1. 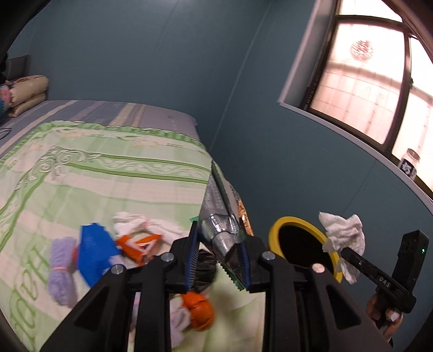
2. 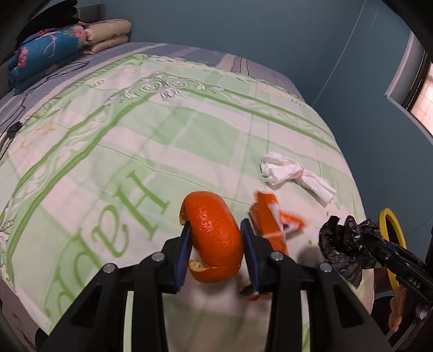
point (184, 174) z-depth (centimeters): 23.5
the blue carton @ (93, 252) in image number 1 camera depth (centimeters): 19.2
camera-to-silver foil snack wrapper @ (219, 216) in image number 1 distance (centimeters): 11.1
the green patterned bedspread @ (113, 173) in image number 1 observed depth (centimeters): 41.9
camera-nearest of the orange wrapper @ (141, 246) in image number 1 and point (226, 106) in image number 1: orange wrapper @ (141, 246) in image number 1
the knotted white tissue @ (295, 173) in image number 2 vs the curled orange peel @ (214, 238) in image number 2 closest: curled orange peel
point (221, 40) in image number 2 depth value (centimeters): 110.3
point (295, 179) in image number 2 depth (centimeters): 27.7
